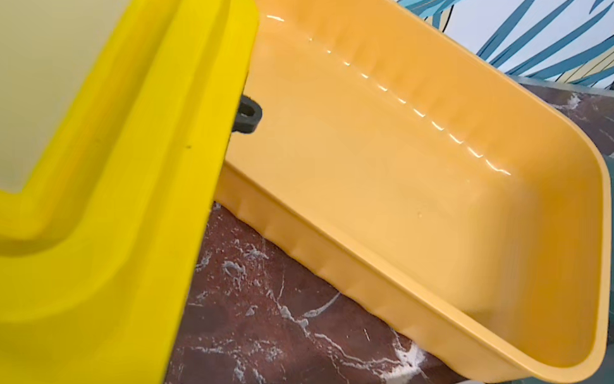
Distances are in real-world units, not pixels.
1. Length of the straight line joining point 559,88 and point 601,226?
32.5 cm
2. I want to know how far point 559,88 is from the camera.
62.0 cm
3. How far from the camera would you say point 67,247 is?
7.9 cm
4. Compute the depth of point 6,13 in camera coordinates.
10.5 cm
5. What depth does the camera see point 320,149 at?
37.4 cm
